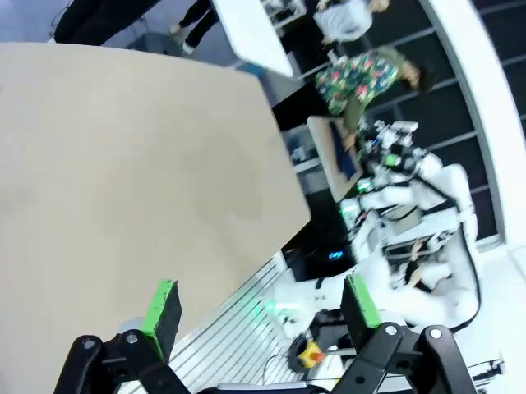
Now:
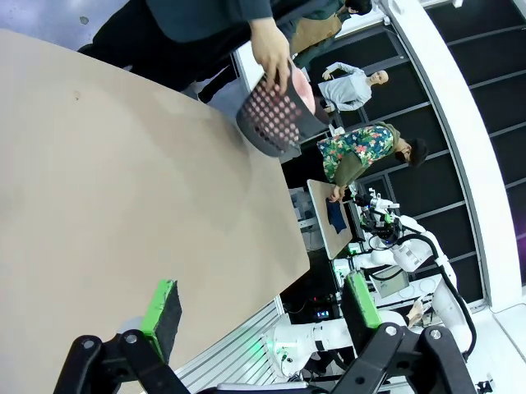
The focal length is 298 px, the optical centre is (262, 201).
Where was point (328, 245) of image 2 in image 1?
[334, 187]
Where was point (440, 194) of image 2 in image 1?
[450, 124]
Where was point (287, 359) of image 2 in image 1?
[289, 320]
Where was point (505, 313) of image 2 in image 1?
[521, 252]
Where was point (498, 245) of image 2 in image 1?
[512, 178]
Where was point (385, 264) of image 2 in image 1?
[395, 204]
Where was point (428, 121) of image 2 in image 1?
[434, 48]
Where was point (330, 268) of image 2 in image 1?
[337, 211]
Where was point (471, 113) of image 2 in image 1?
[478, 41]
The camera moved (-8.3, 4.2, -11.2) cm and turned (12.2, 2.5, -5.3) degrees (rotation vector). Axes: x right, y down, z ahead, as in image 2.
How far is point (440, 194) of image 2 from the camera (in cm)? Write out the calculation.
Match in image 1: (450, 124)
Lens distortion: too large to triangulate
Depth ~ 425.6 cm
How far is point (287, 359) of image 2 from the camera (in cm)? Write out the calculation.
Match in image 1: (289, 320)
Lens distortion: too large to triangulate
Depth ~ 99.8 cm
